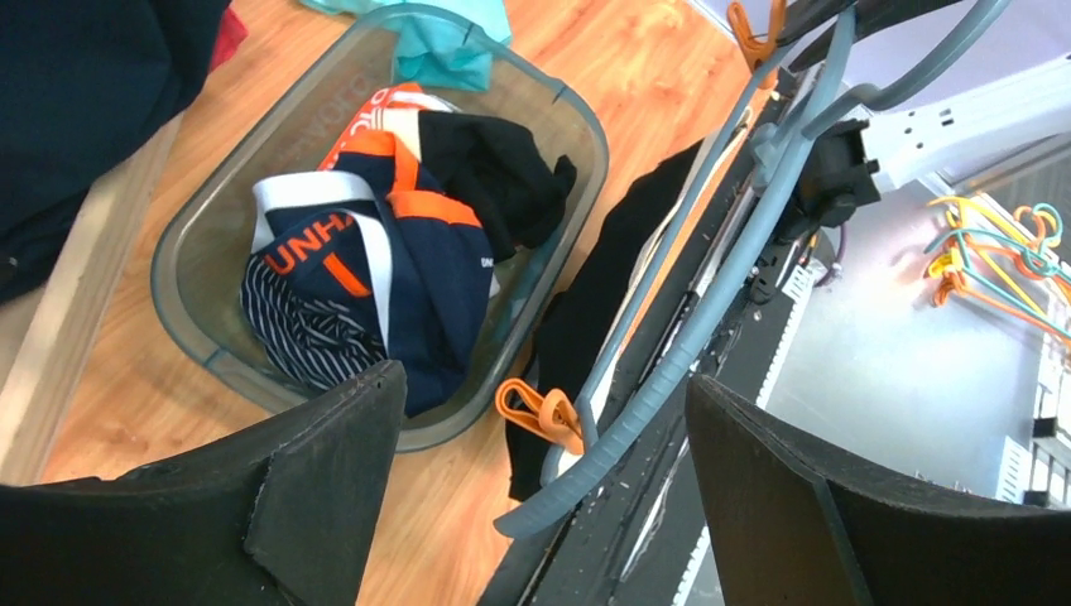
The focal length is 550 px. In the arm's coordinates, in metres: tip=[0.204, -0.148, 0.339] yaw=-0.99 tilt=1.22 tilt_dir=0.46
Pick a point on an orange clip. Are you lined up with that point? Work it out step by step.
Orange clip: at (544, 412)
Going straight down, the gripper lands at: (433, 446)
Gap right in the picture ≈ 0.030 m
Gap up in the picture ≈ 0.004 m
Picture right, in the arm's axes = (cos(yaw), sin(yaw)) = (cos(-0.99), sin(-0.99)) = (0.549, -0.836)
Picture up, in the arm's axes = (-sin(yaw), cos(yaw)) = (0.836, 0.549)
Move = gap right × picture right + gap up × picture up = 0.030 × (0.549, -0.836) + 0.004 × (0.836, 0.549) = (0.020, -0.023) m
New position = tip + move = (0.204, -0.148) + (0.020, -0.023) = (0.224, -0.171) m
Length of the move = √(0.020² + (-0.023)²) = 0.030 m
Lined up (within 0.02 m)? 0.030 ≥ 0.02, so no
